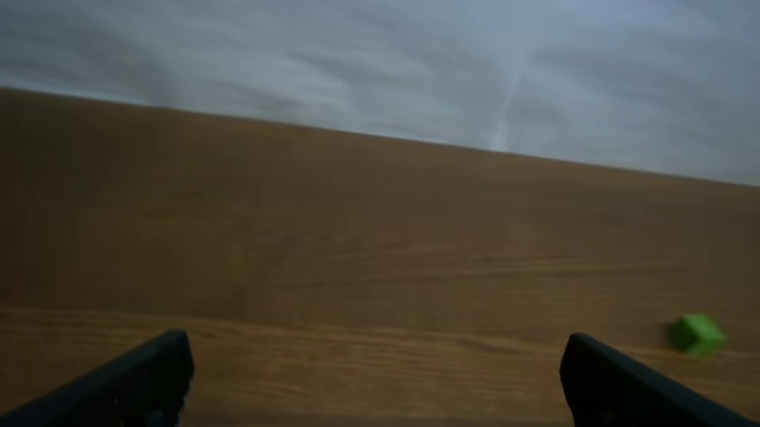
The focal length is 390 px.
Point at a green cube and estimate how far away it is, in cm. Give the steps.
Pixel: (697, 335)
Opposite edges: (682, 350), (711, 320)
Apparent size = √((711 - 682)² + (350 - 320)²) = 42 px
Actual size ≈ 3.9 cm
Depth = focal length · actual size / apparent size = 390 · 3.9 / 42 = 36.2 cm
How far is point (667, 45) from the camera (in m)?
0.569
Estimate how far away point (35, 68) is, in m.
0.563
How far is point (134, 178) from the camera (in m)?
0.449
